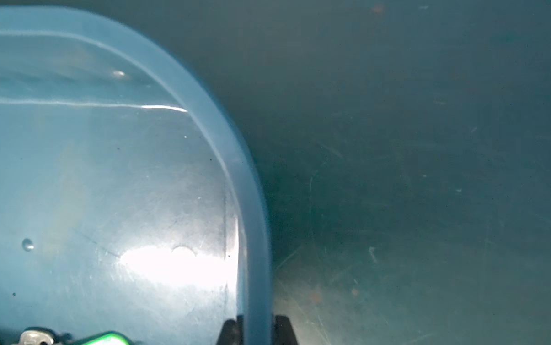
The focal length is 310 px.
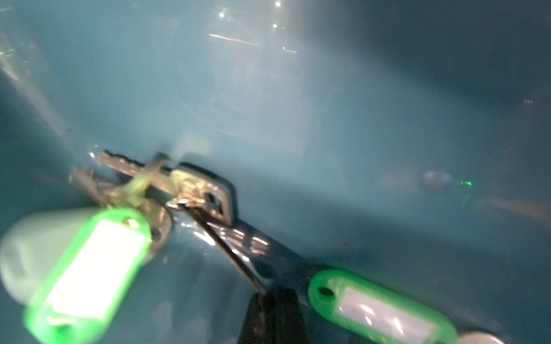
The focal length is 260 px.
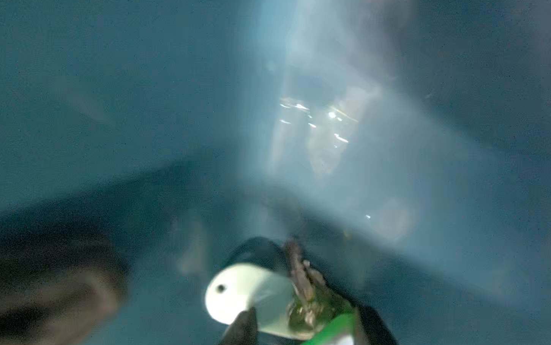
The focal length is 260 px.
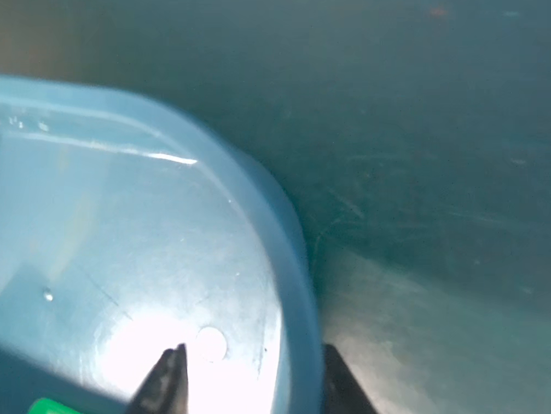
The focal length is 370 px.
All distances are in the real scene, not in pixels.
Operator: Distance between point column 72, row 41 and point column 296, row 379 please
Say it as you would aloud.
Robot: one hundred forty-four millimetres
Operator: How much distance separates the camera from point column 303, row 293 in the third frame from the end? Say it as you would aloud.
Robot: one hundred four millimetres
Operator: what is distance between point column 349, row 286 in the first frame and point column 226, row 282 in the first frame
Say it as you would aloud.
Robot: fifty-five millimetres
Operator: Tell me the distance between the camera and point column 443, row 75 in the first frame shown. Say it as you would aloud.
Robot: one hundred forty-four millimetres
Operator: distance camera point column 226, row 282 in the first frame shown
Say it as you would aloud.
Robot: one hundred thirty-five millimetres
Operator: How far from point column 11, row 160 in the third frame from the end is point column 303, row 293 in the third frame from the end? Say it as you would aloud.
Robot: one hundred fourteen millimetres
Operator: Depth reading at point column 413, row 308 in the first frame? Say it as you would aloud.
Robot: one hundred forty-two millimetres
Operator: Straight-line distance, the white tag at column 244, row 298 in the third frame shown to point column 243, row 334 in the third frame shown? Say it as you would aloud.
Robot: sixteen millimetres
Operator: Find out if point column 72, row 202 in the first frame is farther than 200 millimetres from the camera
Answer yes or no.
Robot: no
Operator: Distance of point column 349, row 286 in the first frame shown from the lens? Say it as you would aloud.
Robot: one hundred forty-three millimetres
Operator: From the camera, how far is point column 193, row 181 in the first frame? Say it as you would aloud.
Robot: one hundred thirty-four millimetres
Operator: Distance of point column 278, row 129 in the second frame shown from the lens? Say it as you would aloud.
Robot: sixty-eight millimetres
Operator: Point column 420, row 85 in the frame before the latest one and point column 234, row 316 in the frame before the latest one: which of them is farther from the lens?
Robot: point column 234, row 316 in the frame before the latest one
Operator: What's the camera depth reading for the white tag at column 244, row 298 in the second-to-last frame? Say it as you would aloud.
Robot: ninety-five millimetres
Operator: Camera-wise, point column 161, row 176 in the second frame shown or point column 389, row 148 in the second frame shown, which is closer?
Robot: point column 389, row 148 in the second frame shown
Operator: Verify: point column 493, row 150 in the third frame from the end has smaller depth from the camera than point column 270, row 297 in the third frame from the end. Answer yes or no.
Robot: yes
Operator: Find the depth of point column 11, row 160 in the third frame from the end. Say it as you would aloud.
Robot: eighty-two millimetres
